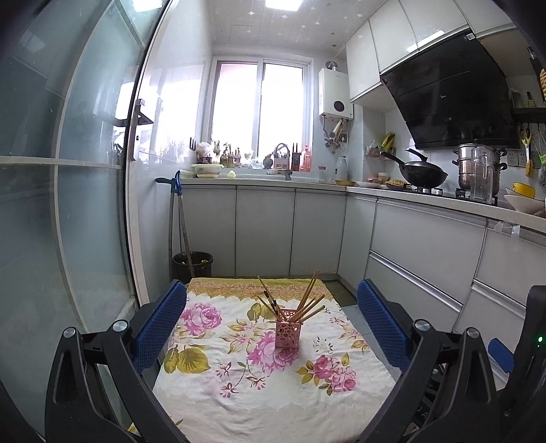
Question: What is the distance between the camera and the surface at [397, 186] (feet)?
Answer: About 4.4 feet.

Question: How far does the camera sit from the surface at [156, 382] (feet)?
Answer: About 1.1 feet.

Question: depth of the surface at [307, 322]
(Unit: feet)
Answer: About 2.2 feet.

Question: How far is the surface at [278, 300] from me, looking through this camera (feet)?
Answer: About 2.6 feet.

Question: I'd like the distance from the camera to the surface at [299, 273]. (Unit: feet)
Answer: About 5.2 feet.

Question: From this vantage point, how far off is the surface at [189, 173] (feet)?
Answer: About 5.1 feet.

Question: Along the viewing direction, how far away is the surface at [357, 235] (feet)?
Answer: About 4.5 feet.

